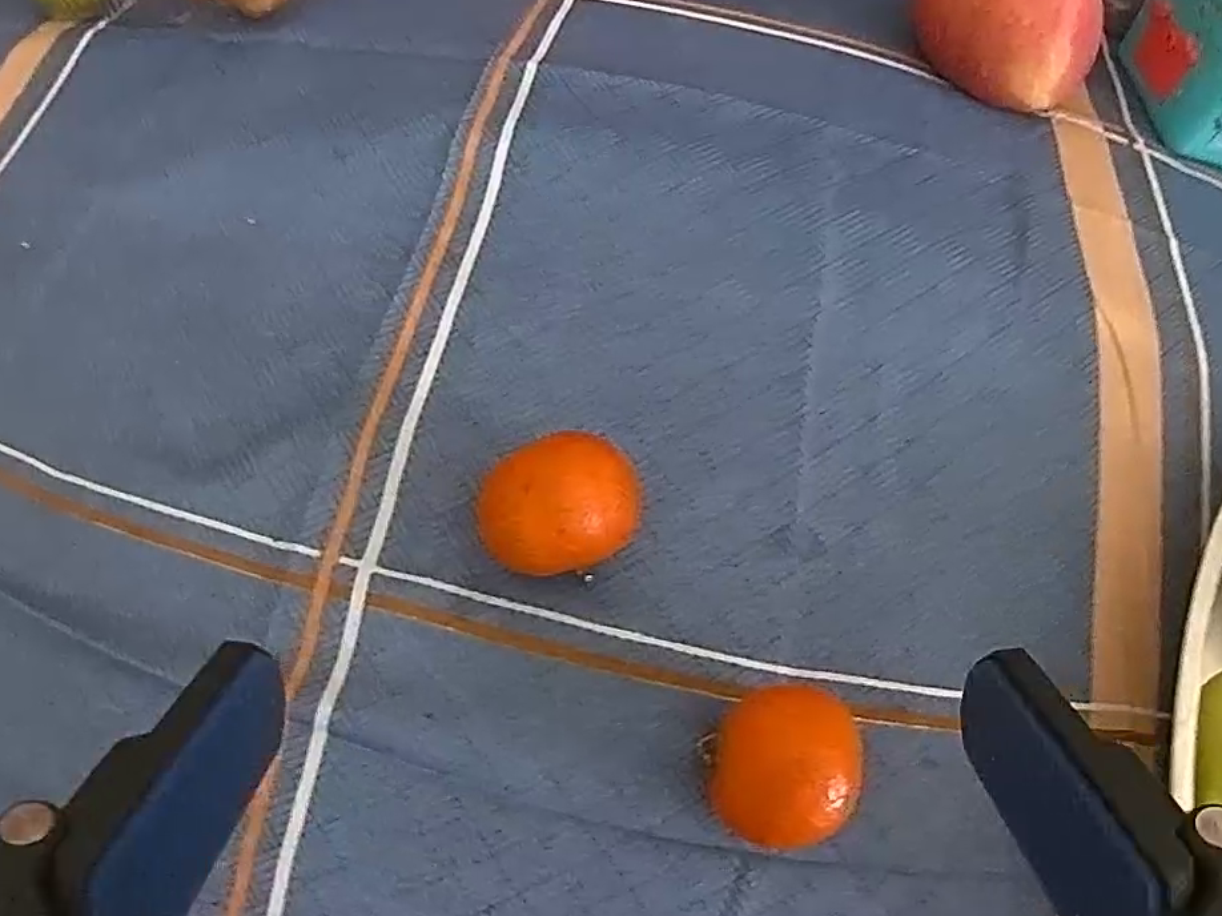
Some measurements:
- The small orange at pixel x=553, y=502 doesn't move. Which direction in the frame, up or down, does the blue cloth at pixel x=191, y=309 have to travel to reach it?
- down
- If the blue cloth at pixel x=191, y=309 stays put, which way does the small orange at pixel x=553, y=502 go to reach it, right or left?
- left
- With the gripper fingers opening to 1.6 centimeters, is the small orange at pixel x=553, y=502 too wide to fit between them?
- yes
